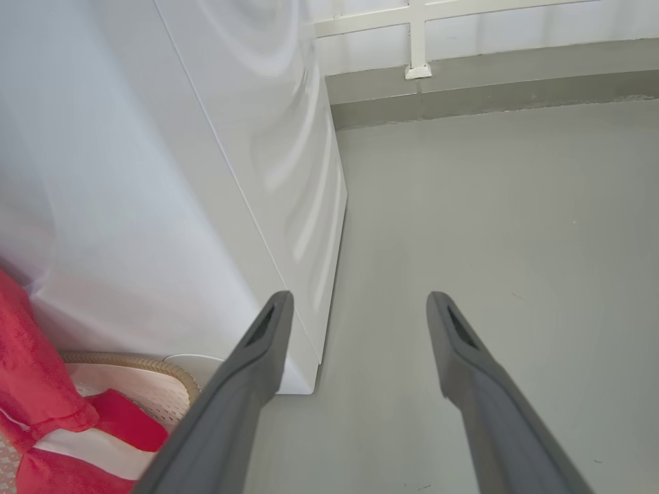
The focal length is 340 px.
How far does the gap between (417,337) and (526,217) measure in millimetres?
359

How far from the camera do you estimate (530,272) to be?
0.558 meters

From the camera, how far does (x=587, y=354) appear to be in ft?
1.426

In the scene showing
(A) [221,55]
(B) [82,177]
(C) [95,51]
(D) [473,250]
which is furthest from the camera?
(D) [473,250]

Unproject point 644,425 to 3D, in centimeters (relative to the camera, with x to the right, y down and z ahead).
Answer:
(38.2, 21.4, 35.6)

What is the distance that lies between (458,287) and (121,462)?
1.741ft

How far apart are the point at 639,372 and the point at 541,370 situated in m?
0.125

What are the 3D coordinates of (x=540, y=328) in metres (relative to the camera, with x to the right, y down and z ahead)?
(0.317, 0.122, 0.478)

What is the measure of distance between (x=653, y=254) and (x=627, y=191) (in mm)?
189

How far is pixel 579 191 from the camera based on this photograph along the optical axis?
2.240 ft

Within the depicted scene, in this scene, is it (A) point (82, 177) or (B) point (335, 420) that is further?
(B) point (335, 420)

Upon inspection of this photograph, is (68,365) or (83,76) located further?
(68,365)

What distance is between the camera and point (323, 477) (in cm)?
39.0

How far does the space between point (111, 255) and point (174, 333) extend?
11.5 cm

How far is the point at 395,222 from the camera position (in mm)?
720

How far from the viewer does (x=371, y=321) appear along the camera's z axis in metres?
0.546

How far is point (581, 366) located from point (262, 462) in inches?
17.65

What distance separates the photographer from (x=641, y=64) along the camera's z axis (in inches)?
35.00

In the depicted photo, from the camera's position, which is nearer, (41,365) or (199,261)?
(199,261)

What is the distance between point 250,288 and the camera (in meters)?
0.294

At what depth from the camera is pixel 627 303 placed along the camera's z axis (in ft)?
1.565

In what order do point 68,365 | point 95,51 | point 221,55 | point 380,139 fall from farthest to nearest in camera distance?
1. point 380,139
2. point 68,365
3. point 221,55
4. point 95,51

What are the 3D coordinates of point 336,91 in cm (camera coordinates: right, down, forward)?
(1.9, -48.8, 109.8)
